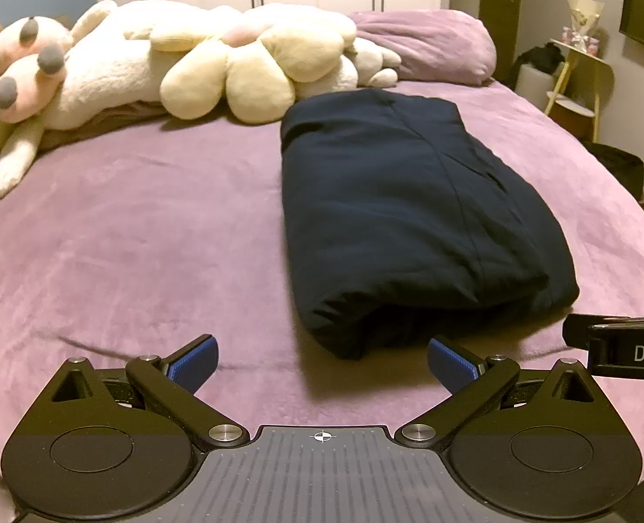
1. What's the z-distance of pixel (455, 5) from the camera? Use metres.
2.602 m.
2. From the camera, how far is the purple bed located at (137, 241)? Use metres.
0.381 m.
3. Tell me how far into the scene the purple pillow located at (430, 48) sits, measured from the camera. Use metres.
0.776 m.
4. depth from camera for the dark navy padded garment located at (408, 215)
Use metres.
0.237 m.
